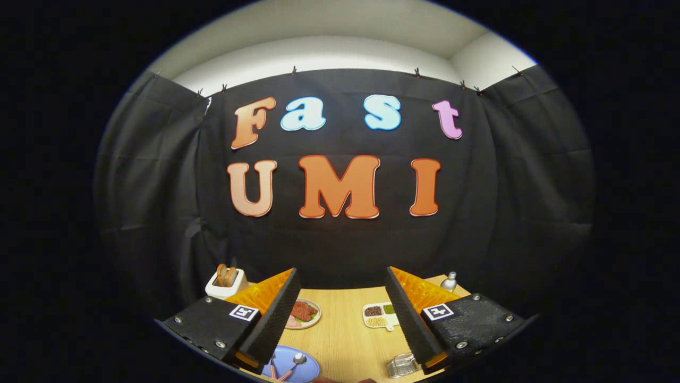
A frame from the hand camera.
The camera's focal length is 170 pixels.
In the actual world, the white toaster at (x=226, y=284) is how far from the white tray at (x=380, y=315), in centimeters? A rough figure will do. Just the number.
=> 54
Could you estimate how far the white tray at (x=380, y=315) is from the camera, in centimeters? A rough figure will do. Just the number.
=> 46
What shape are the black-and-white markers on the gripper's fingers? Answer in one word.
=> Square
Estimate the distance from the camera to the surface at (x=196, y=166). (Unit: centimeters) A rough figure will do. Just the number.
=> 75
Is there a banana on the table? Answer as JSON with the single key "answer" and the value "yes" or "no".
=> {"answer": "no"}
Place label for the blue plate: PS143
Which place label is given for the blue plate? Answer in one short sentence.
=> The blue plate's place label is PS143.
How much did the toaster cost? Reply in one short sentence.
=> The photo doesn't show what the toaster cost, so I can't tell.
